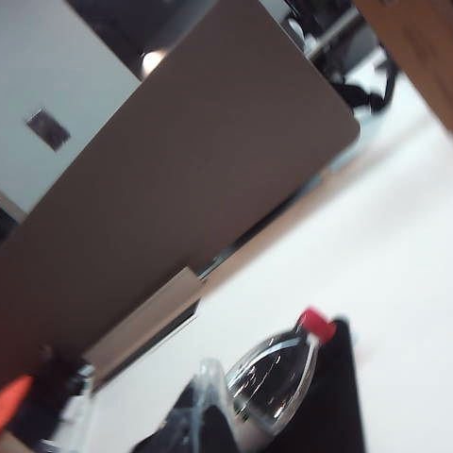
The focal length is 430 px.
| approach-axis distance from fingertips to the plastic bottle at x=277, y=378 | 17.6 centimetres |
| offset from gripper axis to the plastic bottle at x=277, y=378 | right by 3.6 centimetres; down by 21.4 centimetres |
